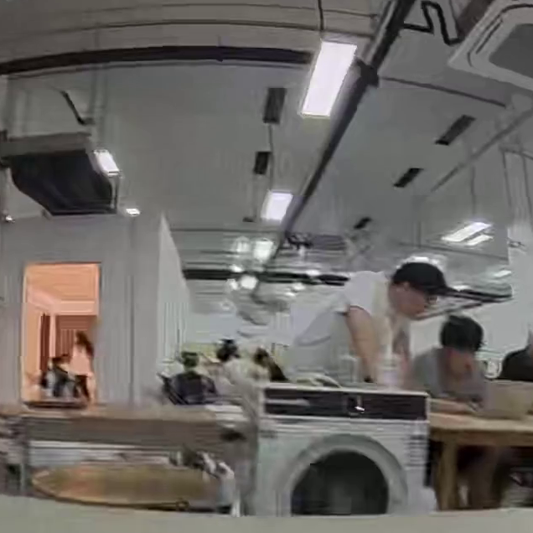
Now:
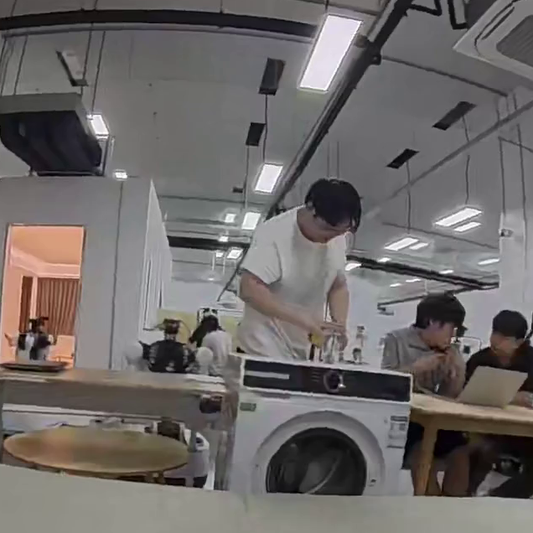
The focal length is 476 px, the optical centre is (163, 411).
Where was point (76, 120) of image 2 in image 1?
[86, 158]
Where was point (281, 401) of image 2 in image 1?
[301, 427]
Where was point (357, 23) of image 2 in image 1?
[353, 47]
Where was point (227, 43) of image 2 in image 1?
[228, 75]
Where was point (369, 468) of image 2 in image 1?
[391, 488]
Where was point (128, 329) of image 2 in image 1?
[148, 363]
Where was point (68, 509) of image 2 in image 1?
out of view
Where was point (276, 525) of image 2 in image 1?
out of view
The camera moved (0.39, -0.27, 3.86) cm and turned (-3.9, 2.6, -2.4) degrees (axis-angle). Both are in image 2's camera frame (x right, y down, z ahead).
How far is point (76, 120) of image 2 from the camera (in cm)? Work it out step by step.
In image 1: (86, 158)
Lens distortion: too large to triangulate
Depth ≈ 462.6 cm
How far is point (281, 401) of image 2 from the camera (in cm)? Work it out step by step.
In image 1: (301, 427)
Lens distortion: small
With the camera's turn undone = (301, 427) rotated by (3.9, -2.6, 2.4) degrees = (278, 400)
Parallax in x = 278 − 281 = -3 px, too small to triangulate
Depth ≈ 143.5 cm
